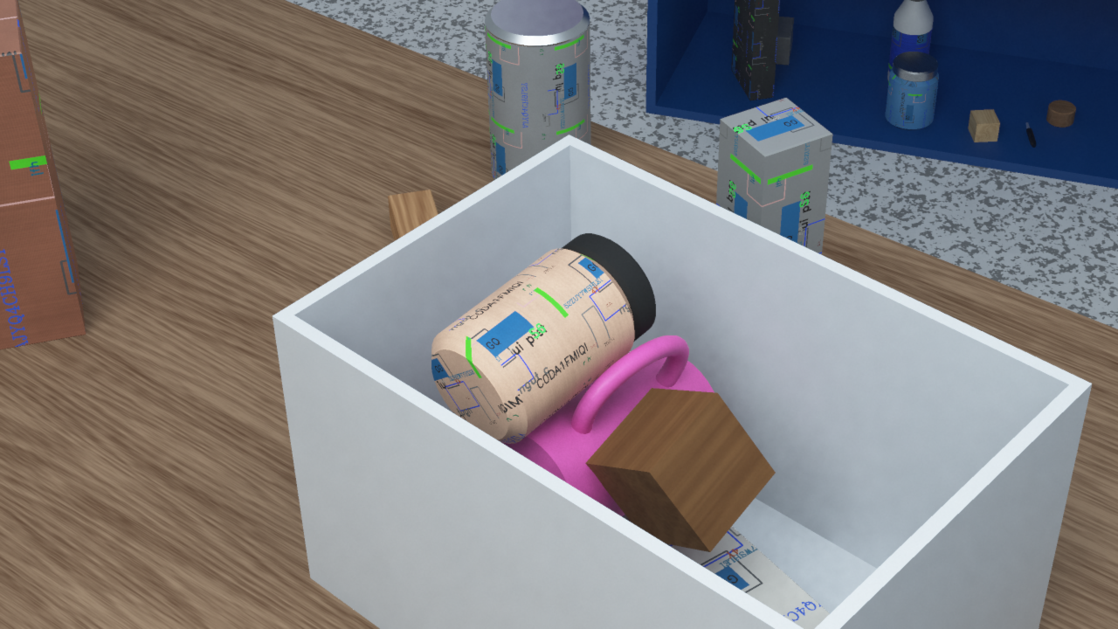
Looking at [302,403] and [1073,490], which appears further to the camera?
[1073,490]

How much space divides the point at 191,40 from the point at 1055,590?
2.534ft

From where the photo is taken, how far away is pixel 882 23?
2.725 meters

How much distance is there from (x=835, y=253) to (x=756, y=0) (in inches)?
56.19

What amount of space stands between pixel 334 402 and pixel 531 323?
0.098 m

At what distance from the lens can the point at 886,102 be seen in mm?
2535

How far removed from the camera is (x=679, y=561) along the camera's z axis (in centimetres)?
69.2

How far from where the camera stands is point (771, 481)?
3.087 feet

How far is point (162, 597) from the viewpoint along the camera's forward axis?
35.92 inches

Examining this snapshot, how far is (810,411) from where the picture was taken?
0.893 metres

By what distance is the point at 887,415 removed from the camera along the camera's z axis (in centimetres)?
85.6

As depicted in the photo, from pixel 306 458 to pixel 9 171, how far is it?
27.4cm

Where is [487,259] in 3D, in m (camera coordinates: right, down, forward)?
(-0.036, -0.028, 0.910)

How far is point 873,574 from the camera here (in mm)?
685

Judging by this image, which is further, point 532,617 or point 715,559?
point 715,559

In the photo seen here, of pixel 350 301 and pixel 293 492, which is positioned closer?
pixel 350 301

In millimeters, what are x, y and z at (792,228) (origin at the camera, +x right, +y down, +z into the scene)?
(117, -43, 902)
